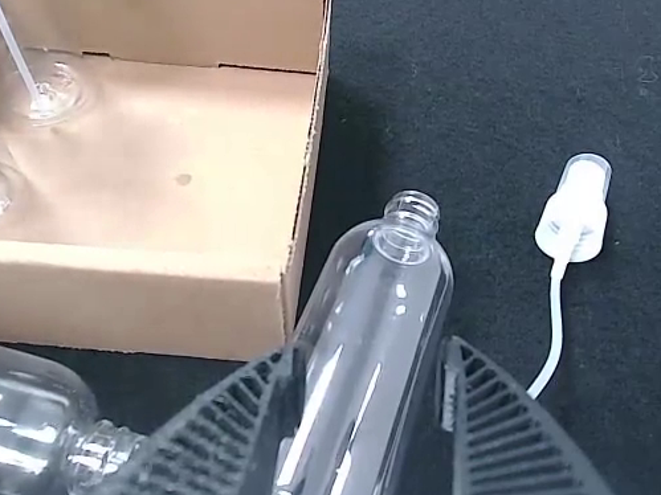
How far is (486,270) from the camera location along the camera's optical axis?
0.726 feet

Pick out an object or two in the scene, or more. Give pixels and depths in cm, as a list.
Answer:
- upright uncapped bottle (390, 275): 17.9 cm
- cardboard box (130, 298): 16.3 cm

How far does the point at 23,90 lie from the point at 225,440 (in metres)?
0.218

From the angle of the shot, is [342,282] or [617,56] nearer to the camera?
[342,282]

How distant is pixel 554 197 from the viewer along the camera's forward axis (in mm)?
227

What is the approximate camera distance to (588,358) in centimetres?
20.1

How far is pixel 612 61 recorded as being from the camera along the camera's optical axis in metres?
0.294

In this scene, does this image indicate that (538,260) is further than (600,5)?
No

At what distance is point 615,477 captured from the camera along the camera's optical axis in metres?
0.179

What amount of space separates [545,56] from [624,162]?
0.073 meters

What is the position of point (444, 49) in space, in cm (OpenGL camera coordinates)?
(5.6, 9.8, -29.7)

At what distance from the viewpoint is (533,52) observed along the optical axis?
0.973 ft

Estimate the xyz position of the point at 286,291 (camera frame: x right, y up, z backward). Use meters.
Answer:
(-0.012, -0.012, -0.159)

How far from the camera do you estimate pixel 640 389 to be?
19.4 centimetres

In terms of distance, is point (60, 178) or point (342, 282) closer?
point (342, 282)

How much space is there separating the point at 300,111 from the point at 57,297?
0.135 meters

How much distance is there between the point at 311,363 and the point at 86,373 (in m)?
0.081

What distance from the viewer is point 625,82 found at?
0.284 metres
